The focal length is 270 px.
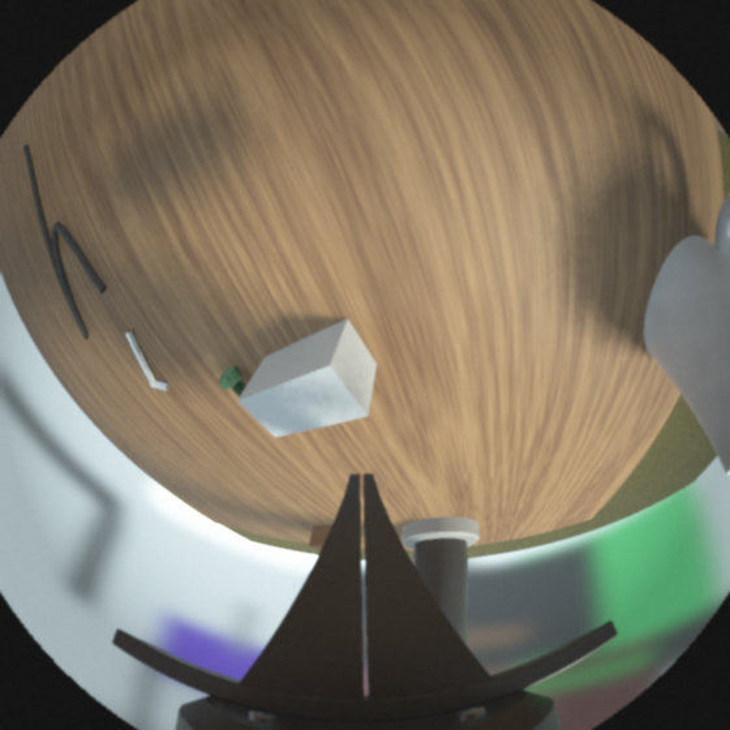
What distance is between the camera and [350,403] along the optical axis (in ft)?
0.32

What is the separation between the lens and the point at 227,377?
129 millimetres

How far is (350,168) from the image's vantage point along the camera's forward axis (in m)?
0.07

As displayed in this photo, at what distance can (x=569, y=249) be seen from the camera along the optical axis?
0.246 feet

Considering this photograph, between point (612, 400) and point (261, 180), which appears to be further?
point (612, 400)

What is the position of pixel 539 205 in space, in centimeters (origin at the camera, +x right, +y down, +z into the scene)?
(6.2, -5.6, 6.8)

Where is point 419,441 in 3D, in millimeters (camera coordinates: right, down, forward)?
(33, 47, 157)

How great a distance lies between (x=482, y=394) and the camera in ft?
0.41

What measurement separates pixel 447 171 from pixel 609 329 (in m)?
0.10

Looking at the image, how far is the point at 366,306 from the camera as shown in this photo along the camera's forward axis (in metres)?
0.11

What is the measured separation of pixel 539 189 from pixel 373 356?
0.10 metres

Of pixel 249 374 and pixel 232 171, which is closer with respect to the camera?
pixel 232 171

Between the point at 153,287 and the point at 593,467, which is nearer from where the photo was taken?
the point at 153,287

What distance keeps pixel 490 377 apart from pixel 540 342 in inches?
1.17

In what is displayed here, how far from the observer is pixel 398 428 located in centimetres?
15.1

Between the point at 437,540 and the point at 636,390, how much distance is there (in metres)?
0.23

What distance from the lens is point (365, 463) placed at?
0.18 m

